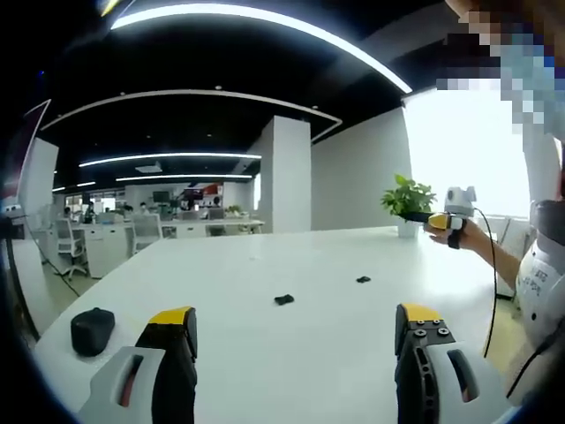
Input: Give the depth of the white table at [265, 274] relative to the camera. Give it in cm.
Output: 44.3 centimetres
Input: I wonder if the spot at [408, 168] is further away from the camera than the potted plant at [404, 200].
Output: yes
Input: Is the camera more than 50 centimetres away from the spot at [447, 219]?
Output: no
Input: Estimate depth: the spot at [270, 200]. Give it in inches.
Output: 123.3 inches
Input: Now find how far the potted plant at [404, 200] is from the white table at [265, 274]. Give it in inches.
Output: 36.2 inches
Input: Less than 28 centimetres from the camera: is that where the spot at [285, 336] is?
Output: yes
